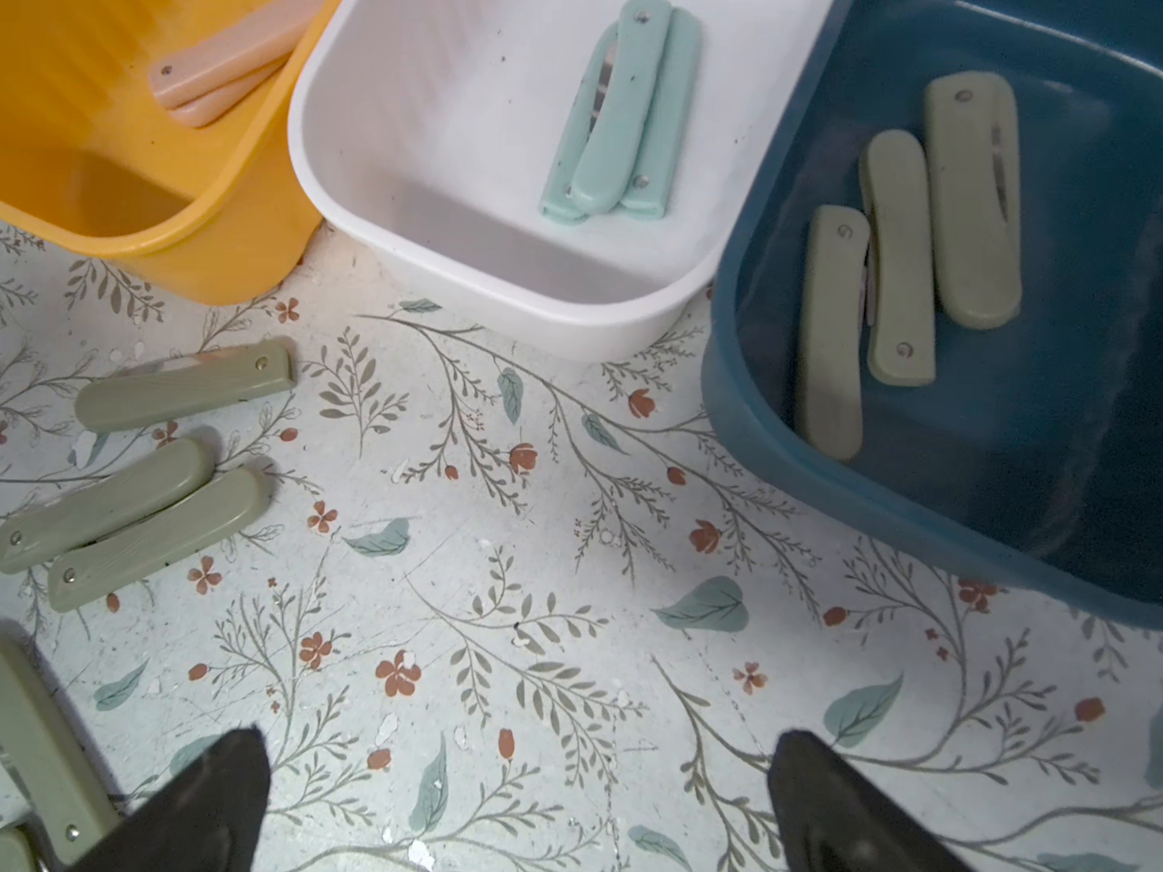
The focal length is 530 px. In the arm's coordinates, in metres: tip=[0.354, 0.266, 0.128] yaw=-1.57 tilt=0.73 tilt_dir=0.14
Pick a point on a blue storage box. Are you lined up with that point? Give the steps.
Blue storage box: at (1123, 488)
Going straight down, the gripper lands at: (557, 684)
Gap right in the picture ≈ 0.196 m
Gap up in the picture ≈ 0.066 m
Picture right, in the arm's axes = (cos(yaw), sin(yaw)) = (cos(-1.57), sin(-1.57)) = (0.001, -1.000)
Picture up, in the arm's axes = (-sin(yaw), cos(yaw)) = (1.000, 0.001)
Move = gap right × picture right + gap up × picture up = 0.196 × (0.001, -1.000) + 0.066 × (1.000, 0.001) = (0.066, -0.196) m
Goal = tip + move = (0.354, 0.266) + (0.066, -0.196) = (0.420, 0.070) m
Length of the move = √(0.066² + (-0.196)²) = 0.207 m
Lined up (within 0.02 m)? 0.207 ≥ 0.02, so no
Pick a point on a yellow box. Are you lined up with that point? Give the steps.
Yellow box: at (14, 160)
Going straight down, the gripper lands at: (557, 684)
Gap right in the picture ≈ -0.257 m
Gap up in the picture ≈ 0.218 m
Picture right, in the arm's axes = (cos(yaw), sin(yaw)) = (cos(-1.57), sin(-1.57)) = (0.001, -1.000)
Picture up, in the arm's axes = (-sin(yaw), cos(yaw)) = (1.000, 0.001)
Move = gap right × picture right + gap up × picture up = -0.257 × (0.001, -1.000) + 0.218 × (1.000, 0.001) = (0.218, 0.257) m
Goal = tip + move = (0.354, 0.266) + (0.218, 0.257) = (0.572, 0.523) m
Length of the move = √(0.218² + 0.257²) = 0.337 m
Lined up (within 0.02 m)? 0.337 ≥ 0.02, so no
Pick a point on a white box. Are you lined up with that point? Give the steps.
White box: at (425, 119)
Going straight down, the gripper lands at: (557, 684)
Gap right in the picture ≈ -0.059 m
Gap up in the picture ≈ 0.235 m
Picture right, in the arm's axes = (cos(yaw), sin(yaw)) = (cos(-1.57), sin(-1.57)) = (0.001, -1.000)
Picture up, in the arm's axes = (-sin(yaw), cos(yaw)) = (1.000, 0.001)
Move = gap right × picture right + gap up × picture up = -0.059 × (0.001, -1.000) + 0.235 × (1.000, 0.001) = (0.235, 0.059) m
Goal = tip + move = (0.354, 0.266) + (0.235, 0.059) = (0.589, 0.325) m
Length of the move = √(0.235² + 0.059²) = 0.242 m
Lined up (within 0.02 m)? 0.242 ≥ 0.02, so no
